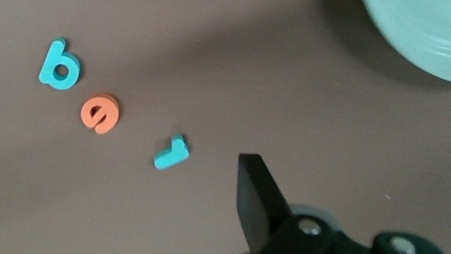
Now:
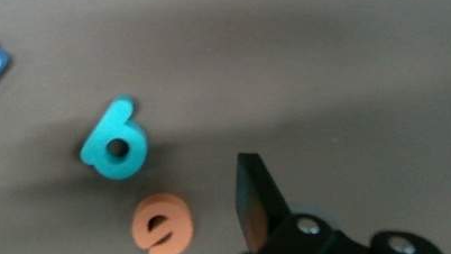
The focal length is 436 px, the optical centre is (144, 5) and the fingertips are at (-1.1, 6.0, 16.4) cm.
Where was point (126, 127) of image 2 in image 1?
[63, 56]
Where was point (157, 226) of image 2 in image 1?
[96, 112]
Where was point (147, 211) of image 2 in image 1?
[88, 104]
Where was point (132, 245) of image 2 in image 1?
[83, 127]
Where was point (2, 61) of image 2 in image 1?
out of view
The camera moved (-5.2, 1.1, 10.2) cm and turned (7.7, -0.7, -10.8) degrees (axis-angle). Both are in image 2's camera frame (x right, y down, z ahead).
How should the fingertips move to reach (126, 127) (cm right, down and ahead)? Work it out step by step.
Same point in image 1: (63, 56)
Lens distortion: small
Without the rotation = (63, 56) rotated by (-7.7, 0.7, 10.8) degrees = (53, 100)
Disparity in x = 53 - 126 = -73 px
Pixels from centre = 53 - 144 = -91 px
Depth = (focal length * move right - pixels from centre * move ahead) / disparity = (436 * (-5.2) - (-91) * 10.2) / (-73) = (-2267.2 - (-928.2)) / (-73) = -1339 / (-73) = 18.3 cm
Right of the camera = (x - centre x) * depth / focal length = (126 - 144) * 18.3 / 436 = -0.8 cm
Down from the camera = (y - centre y) * depth / focal length = (127 - 5) * 18.3 / 436 = 5.1 cm
From the fingertips = (right, down, depth) - fingertips = (-0.8, 5.1, 18.3) - (-1.1, 6.0, 16.4) = (0.3, -0.9, 1.9) cm
Would the fingertips close on that exact spot? no
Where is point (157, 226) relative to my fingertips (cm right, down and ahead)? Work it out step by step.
Same point in image 1: (96, 112)
Lens distortion: small
Without the rotation = (96, 112) rotated by (-7.7, 0.7, 10.8) degrees = (74, 165)
Disparity in x = 74 - 157 = -83 px
Pixels from centre = 74 - 144 = -70 px
Depth = (focal length * move right - pixels from centre * move ahead) / disparity = (436 * (-5.2) - (-70) * 10.2) / (-83) = (-2267.2 - (-714)) / (-83) = -1553.2 / (-83) = 18.7 cm
Right of the camera = (x - centre x) * depth / focal length = (157 - 144) * 18.7 / 436 = 0.6 cm
Down from the camera = (y - centre y) * depth / focal length = (226 - 5) * 18.7 / 436 = 9.5 cm
From the fingertips = (right, down, depth) - fingertips = (0.6, 9.5, 18.7) - (-1.1, 6.0, 16.4) = (1.7, 3.5, 2.3) cm
Would the fingertips close on that exact spot? no
